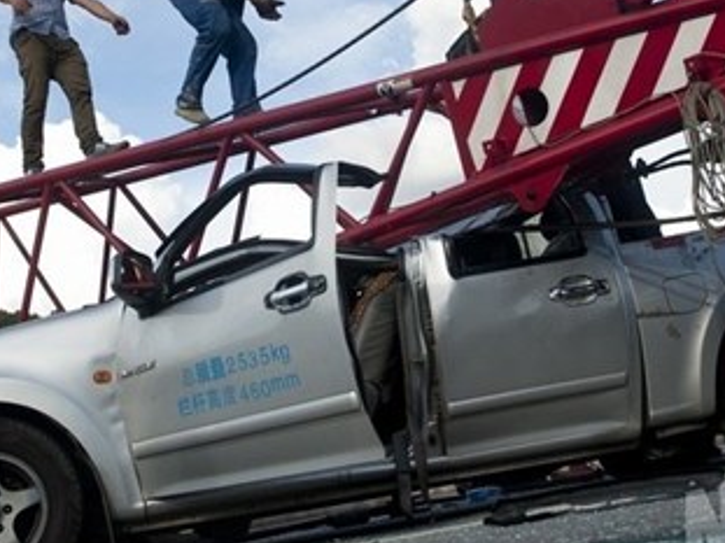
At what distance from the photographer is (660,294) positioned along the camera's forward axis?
16.4ft

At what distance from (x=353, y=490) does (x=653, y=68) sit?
2.07m

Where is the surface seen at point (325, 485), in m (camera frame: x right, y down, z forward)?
(-0.15, 0.83, 4.43)

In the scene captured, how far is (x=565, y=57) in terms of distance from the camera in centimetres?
459

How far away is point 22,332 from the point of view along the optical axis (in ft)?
14.9

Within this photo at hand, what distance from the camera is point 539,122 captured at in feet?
15.4

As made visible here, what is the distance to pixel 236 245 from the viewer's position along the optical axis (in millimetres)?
4765

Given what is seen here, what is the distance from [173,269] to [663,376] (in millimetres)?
2173

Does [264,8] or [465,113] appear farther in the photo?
[264,8]

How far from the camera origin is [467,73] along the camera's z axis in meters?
4.79

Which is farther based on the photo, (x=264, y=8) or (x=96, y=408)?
(x=264, y=8)

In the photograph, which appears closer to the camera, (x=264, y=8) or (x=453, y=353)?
(x=453, y=353)

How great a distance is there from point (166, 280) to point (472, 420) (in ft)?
4.58

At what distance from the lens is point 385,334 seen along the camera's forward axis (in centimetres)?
463

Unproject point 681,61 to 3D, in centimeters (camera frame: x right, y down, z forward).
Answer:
(128, -84, 441)

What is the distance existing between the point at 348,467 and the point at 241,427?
45cm

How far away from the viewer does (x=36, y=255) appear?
6014mm

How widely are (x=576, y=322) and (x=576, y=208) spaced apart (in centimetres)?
63

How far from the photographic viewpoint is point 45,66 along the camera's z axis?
6845 millimetres

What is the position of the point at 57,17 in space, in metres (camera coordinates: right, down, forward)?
(-1.93, -1.60, 6.91)

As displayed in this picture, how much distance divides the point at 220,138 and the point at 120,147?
76 centimetres
